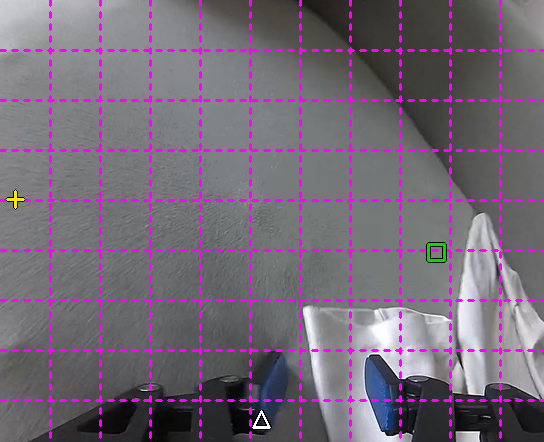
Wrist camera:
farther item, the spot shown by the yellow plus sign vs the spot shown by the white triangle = spot shown by the yellow plus sign
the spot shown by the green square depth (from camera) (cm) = 31.4
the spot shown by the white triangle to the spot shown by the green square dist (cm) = 26.8
